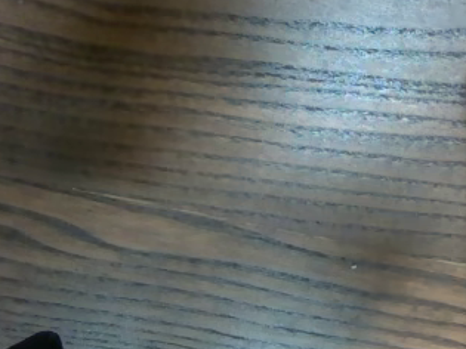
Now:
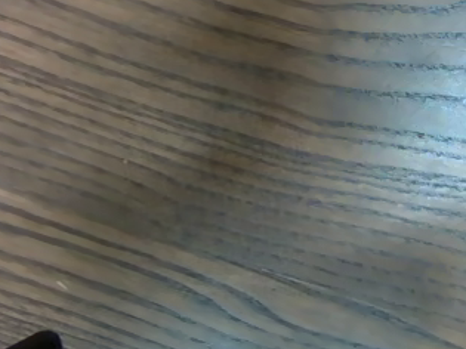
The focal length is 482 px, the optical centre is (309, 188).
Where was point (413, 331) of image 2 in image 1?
[252, 238]
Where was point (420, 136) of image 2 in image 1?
[233, 19]
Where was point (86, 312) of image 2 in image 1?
out of view
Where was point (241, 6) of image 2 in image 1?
out of view
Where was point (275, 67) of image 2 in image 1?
out of view
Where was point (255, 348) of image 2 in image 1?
[79, 278]
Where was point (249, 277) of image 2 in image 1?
[57, 199]
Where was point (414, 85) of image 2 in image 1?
out of view
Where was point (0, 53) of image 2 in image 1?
out of view
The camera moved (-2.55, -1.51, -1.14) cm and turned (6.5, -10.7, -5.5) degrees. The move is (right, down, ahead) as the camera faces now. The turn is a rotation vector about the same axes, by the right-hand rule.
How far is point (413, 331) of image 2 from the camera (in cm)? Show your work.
In image 1: (252, 238)
Lens distortion: small
Without the rotation = (252, 238) rotated by (-6.5, 10.7, 5.5) degrees = (335, 292)
Disparity in x = 335 − 413 = -78 px
Pixels from centre = 335 − 309 = 26 px
Depth = (focal length × move right − pixels from centre × move ahead) / disparity = (482 × (-2.55) − 26 × (-1.14)) / (-78) = (-1229.1 − (-29.64)) / (-78) = -1199.46 / (-78) = 15.4 cm
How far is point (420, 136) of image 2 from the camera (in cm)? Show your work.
In image 1: (233, 19)
Lens distortion: small
Without the rotation = (233, 19) rotated by (-6.5, 10.7, 5.5) degrees = (338, 78)
Disparity in x = 338 − 420 = -82 px
Pixels from centre = 338 − 309 = 29 px
Depth = (focal length × move right − pixels from centre × move ahead) / disparity = (482 × (-2.55) − 29 × (-1.14)) / (-82) = (-1229.1 − (-33.06)) / (-82) = -1196.04 / (-82) = 14.6 cm
